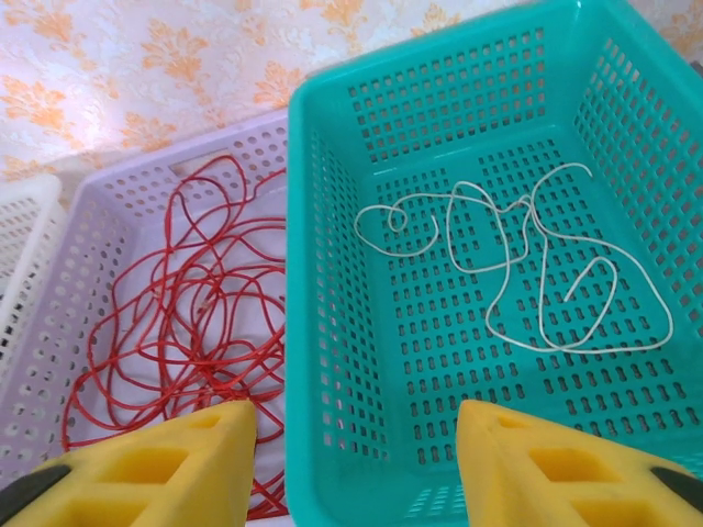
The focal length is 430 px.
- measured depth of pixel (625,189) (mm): 312
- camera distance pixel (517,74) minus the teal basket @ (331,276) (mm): 77
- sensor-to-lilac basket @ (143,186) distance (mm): 444
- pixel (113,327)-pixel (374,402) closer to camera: pixel (374,402)
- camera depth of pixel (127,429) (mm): 349
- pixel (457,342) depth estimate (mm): 312
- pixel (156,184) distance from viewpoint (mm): 444
